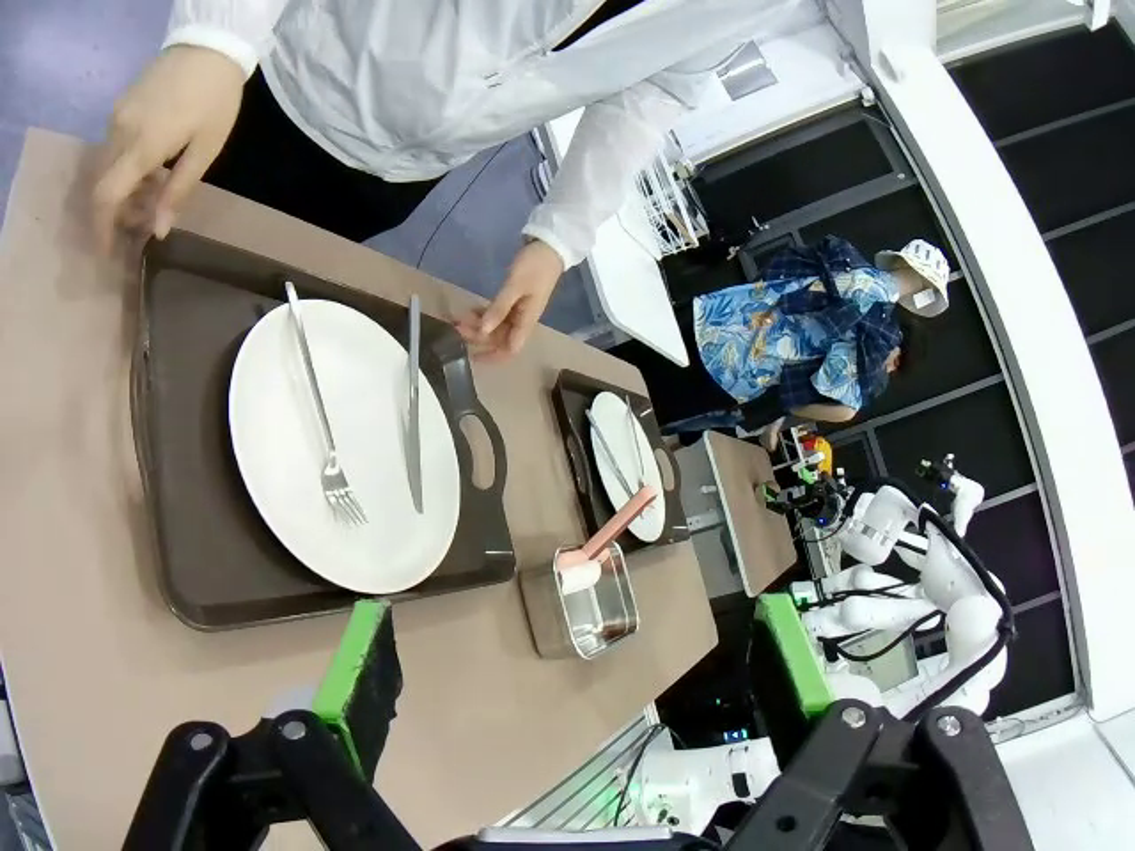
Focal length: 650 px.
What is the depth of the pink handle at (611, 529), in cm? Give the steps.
Real span ~ 10.8 cm
Opposite edges: (586, 555), (653, 488)
Apparent span = sqrt((653 - 586)**2 + (555 - 488)**2) = 95 px
Depth = focal length * real span / apparent span = 650 * 10.8 / 95 = 73.9 cm
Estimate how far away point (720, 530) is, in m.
2.056
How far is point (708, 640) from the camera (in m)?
1.154
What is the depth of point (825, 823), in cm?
7.3
